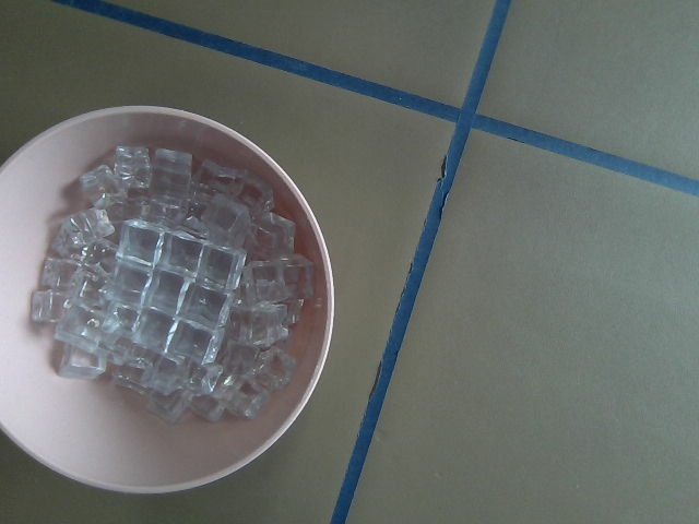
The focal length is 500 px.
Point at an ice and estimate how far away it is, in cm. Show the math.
Pixel: (49, 302)
Edges: (31, 306), (67, 306)
Apparent size = 67 - 31 = 36 px
Actual size: about 2.2 cm
Depth = focal length * actual size / apparent size = 500 * 2.2 / 36 = 30.6 cm
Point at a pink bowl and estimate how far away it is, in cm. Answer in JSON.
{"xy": [89, 430], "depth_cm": 29.9}
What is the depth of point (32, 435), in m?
0.277
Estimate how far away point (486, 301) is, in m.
0.350
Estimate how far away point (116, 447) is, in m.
0.296
